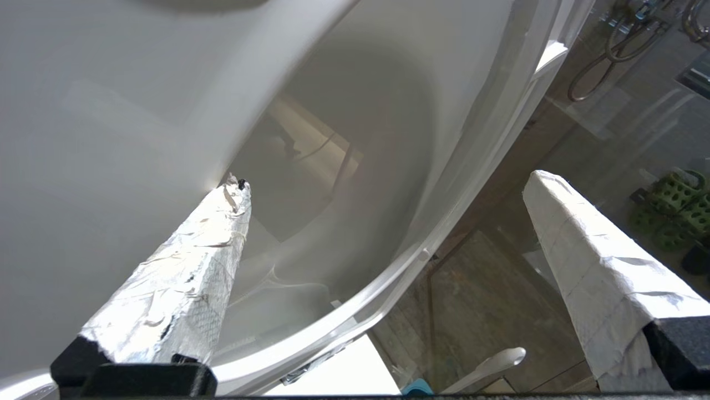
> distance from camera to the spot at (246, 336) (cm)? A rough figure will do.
30 cm
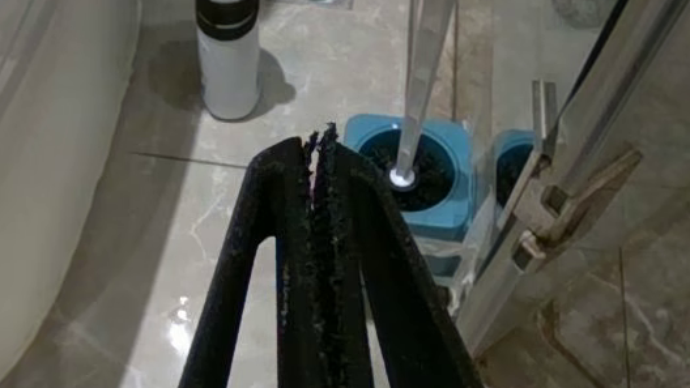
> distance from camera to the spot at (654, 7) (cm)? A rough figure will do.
36 cm
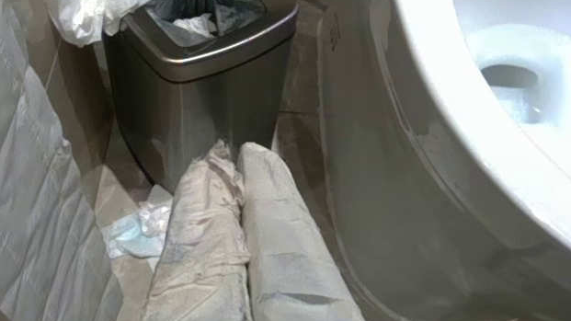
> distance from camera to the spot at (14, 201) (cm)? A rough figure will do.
25 cm
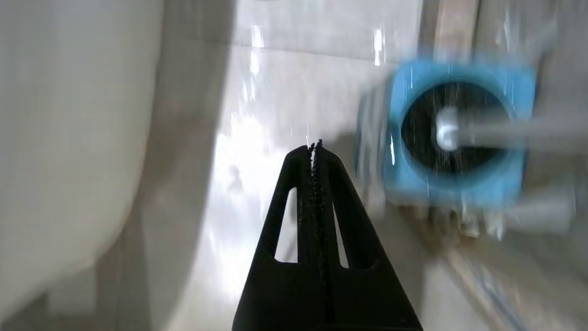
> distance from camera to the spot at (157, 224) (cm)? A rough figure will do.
42 cm
